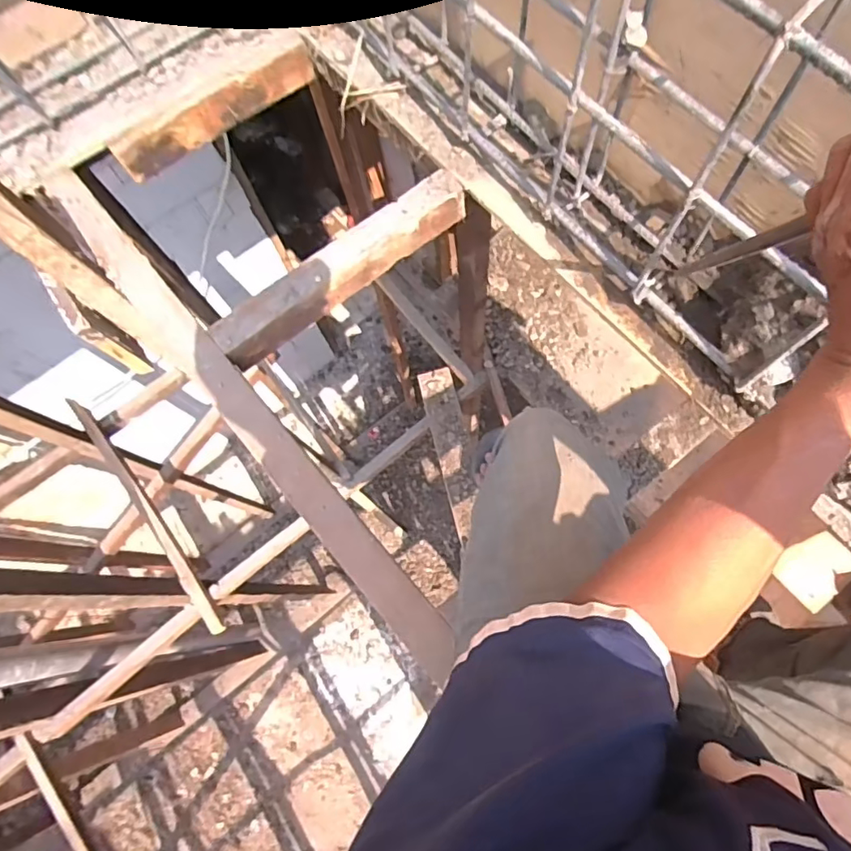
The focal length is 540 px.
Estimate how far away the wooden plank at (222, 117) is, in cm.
82.4
